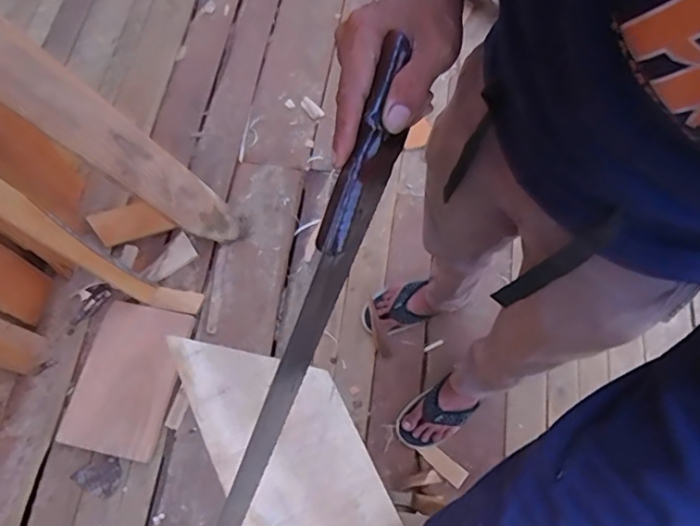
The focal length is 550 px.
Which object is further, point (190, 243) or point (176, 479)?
point (190, 243)

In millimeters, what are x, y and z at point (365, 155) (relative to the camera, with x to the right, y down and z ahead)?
(10, -68, 345)

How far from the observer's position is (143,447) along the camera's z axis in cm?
115.3

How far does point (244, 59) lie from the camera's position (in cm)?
155.0

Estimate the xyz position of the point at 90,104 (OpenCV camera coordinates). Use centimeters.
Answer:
(-48.2, -29.5, 101.4)

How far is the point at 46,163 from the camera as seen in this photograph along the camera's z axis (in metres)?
1.215

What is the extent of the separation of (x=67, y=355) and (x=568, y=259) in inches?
44.95

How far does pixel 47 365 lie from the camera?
1243 mm

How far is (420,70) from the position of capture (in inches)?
12.92

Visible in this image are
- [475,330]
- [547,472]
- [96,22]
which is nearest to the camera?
[547,472]

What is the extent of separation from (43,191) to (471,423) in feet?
3.558

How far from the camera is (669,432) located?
28.9 cm

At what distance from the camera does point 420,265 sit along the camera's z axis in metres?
1.289

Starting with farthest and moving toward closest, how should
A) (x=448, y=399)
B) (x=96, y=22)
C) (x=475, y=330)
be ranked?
(x=96, y=22), (x=475, y=330), (x=448, y=399)

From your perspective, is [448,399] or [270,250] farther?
[270,250]

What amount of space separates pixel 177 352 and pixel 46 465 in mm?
917

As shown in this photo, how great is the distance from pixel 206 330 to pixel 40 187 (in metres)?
0.485

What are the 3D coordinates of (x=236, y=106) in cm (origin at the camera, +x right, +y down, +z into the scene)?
(-31.1, -43.0, 149.7)

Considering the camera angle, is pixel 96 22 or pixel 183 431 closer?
pixel 183 431

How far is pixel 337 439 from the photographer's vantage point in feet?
1.535

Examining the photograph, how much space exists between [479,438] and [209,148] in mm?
981

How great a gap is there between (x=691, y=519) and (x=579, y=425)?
8.1 cm

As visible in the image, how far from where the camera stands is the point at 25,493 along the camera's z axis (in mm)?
1158
